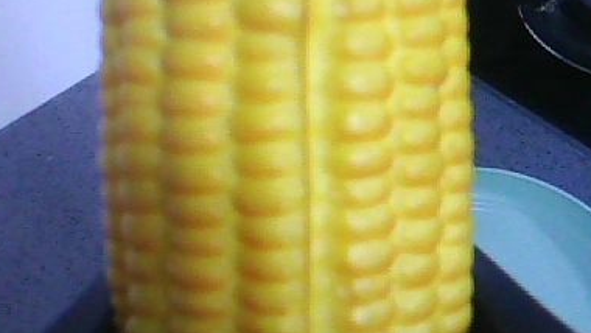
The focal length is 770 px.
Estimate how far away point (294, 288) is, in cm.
8.7
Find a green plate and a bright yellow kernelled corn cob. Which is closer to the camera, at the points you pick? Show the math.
Green plate: at (543, 235), depth: about 47.0 cm
Bright yellow kernelled corn cob: at (286, 157), depth: about 8.5 cm
Comparison: 8.5 < 47.0
Closer to the camera: bright yellow kernelled corn cob
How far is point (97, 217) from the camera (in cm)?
48.7
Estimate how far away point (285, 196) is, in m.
0.09
